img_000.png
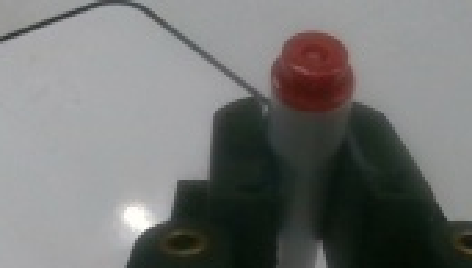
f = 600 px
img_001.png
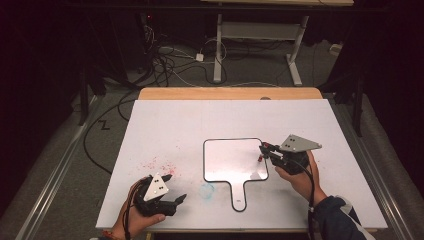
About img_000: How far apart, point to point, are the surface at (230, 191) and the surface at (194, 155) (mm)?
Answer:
About 153 millimetres
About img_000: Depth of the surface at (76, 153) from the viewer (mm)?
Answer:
About 225 millimetres
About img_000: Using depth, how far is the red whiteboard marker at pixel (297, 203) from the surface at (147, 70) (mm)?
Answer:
About 182 millimetres
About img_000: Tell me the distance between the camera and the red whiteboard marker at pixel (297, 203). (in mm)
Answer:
About 94 millimetres
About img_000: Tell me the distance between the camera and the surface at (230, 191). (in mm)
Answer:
About 80 millimetres
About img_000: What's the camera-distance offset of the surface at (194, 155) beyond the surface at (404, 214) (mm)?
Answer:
About 157 millimetres
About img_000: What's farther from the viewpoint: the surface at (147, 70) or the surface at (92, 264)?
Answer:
The surface at (147, 70)
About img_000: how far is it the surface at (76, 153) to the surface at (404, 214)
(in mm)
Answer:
About 170 millimetres
